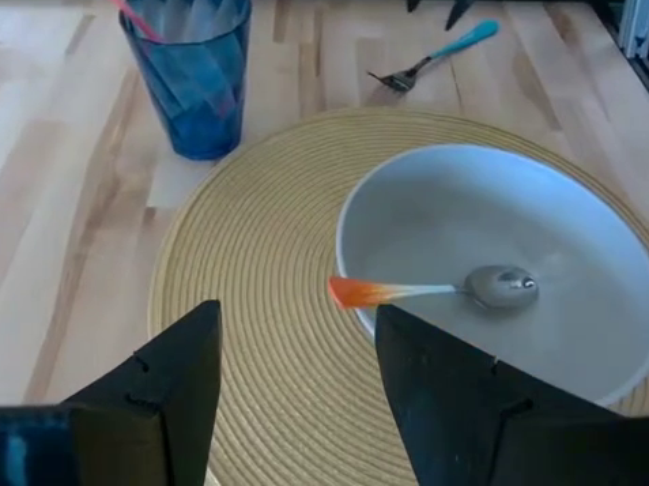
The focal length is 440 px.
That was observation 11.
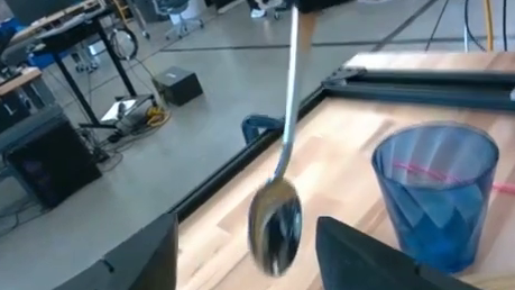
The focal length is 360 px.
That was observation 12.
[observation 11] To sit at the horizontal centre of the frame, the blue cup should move right.
